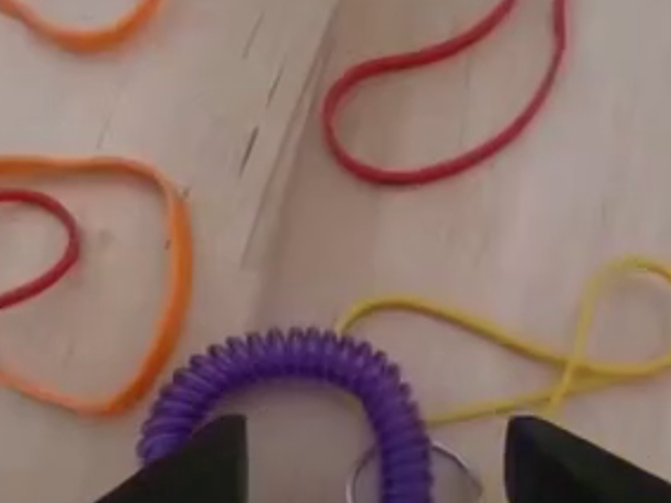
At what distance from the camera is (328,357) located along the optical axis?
0.464 ft

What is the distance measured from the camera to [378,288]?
15.4cm

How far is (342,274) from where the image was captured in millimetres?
155

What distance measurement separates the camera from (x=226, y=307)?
0.153 meters

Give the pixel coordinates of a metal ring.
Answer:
[394, 499]

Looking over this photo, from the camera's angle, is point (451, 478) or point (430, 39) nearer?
point (451, 478)

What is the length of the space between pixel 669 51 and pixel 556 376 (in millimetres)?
78

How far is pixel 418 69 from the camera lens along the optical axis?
0.172 metres

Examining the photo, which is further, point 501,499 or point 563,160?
point 563,160

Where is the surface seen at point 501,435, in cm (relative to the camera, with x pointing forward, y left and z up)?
(14.2, -3.1, -3.4)

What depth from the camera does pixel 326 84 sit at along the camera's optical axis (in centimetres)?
17.2

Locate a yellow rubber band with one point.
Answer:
(657, 364)

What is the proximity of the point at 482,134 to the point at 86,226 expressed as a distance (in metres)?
0.085

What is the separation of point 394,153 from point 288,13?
0.043 m

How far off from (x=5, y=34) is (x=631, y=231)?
0.477 ft

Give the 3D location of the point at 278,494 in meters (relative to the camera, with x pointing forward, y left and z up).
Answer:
(0.139, 0.011, -0.045)

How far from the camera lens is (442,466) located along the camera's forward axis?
140 mm

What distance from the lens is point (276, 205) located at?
0.528 ft

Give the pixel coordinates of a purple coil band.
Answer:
(285,447)
